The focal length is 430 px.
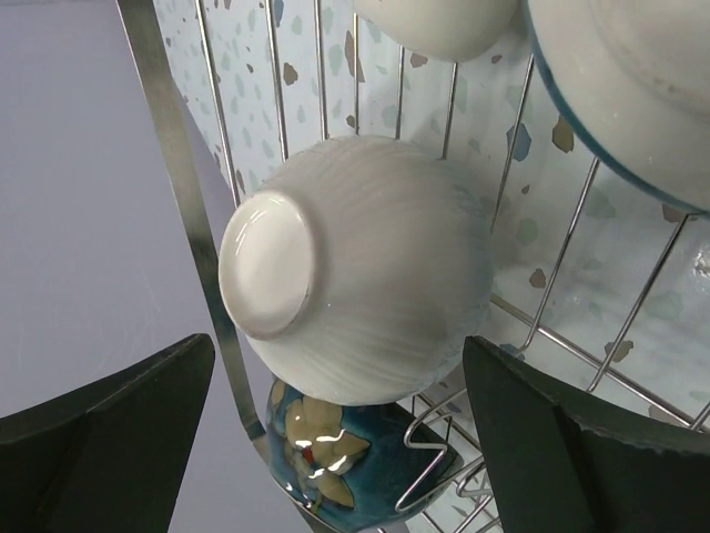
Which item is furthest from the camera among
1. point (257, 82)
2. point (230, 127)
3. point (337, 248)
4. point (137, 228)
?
point (137, 228)

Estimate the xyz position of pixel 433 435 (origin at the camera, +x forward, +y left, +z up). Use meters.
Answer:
(0.213, -0.035, -0.082)

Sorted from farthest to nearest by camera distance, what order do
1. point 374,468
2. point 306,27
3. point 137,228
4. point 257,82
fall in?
point 137,228 → point 257,82 → point 306,27 → point 374,468

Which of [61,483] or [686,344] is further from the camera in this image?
[686,344]

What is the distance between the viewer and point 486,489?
309 mm

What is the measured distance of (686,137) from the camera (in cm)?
6.7

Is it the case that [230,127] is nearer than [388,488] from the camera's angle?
No

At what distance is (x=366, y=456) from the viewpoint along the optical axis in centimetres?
20.4

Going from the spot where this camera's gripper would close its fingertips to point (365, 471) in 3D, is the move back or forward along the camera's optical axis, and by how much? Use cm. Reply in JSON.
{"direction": "forward", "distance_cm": 5.6}

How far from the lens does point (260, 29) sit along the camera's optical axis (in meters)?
0.304

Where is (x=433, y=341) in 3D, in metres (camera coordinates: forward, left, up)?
(0.150, -0.025, -0.025)

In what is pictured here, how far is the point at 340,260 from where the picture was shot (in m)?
0.139

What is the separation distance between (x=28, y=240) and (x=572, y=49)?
0.495m

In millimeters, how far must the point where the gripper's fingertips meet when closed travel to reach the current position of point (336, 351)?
3

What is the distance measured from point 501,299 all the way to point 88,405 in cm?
19.1

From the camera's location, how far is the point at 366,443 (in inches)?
8.04

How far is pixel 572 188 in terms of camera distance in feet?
0.563

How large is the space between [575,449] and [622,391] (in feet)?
0.473

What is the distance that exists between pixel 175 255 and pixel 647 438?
0.477 m

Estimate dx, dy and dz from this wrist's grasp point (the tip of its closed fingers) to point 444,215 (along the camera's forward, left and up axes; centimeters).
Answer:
(0.2, -3.7, 4.3)

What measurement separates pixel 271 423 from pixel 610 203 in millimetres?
194

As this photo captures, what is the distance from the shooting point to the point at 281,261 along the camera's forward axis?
0.147 metres

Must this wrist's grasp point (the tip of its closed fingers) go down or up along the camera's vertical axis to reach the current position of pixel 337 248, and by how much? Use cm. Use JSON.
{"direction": "up", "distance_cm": 3.1}

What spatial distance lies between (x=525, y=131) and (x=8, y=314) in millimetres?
459

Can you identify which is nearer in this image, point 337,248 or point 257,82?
point 337,248

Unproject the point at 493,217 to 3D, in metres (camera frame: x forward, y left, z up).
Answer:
(0.208, -0.063, 0.025)

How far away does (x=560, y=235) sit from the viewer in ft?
0.605
